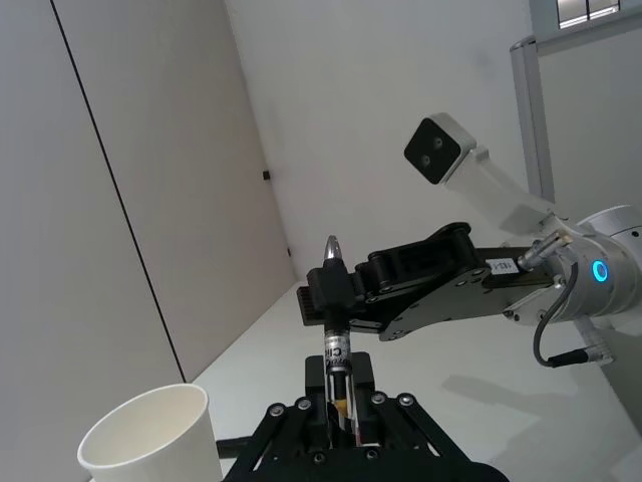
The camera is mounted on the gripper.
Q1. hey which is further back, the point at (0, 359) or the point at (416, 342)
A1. point at (416, 342)

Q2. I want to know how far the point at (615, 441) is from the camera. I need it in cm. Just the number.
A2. 32.2

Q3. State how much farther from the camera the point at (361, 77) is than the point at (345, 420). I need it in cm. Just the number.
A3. 58.8

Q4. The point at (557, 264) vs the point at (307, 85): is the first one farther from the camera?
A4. No

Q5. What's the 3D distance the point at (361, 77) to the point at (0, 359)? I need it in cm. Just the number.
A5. 66.8

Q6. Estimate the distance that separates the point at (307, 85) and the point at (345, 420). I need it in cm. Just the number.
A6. 72.0

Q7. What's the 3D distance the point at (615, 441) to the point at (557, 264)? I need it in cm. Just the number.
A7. 20.7

